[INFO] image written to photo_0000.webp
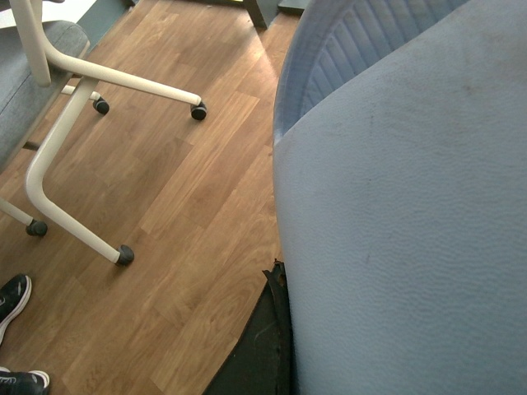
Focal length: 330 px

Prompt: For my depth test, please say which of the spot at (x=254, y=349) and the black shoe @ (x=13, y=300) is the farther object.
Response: The black shoe @ (x=13, y=300).

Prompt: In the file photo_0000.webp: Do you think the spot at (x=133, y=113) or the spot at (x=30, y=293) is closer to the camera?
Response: The spot at (x=30, y=293) is closer.

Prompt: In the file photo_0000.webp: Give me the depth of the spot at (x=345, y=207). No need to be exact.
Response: Maybe 3 inches.

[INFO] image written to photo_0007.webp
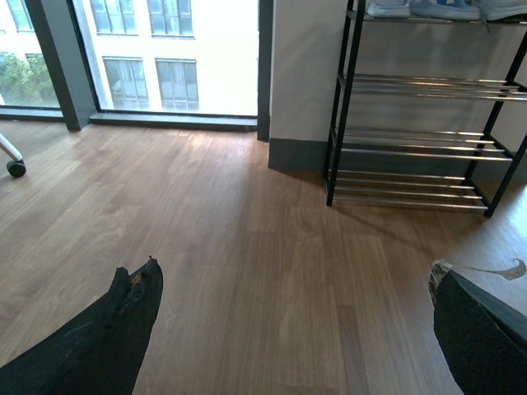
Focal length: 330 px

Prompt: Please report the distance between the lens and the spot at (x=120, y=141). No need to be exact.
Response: I'd say 56 inches.

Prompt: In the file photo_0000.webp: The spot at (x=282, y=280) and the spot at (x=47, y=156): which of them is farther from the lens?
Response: The more distant is the spot at (x=47, y=156).

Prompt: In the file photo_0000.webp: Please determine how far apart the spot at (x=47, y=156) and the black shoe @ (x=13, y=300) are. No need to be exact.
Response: Estimated: 20 inches.

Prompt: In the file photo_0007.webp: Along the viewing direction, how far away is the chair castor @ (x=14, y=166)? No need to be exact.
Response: 45 inches from the camera.

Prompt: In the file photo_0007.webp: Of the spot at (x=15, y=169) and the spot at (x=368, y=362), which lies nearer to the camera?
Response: The spot at (x=368, y=362) sits closer.

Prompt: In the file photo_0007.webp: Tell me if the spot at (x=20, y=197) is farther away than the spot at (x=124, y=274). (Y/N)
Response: Y.

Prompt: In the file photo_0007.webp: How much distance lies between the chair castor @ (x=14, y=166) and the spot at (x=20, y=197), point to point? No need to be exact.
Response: About 7 inches.

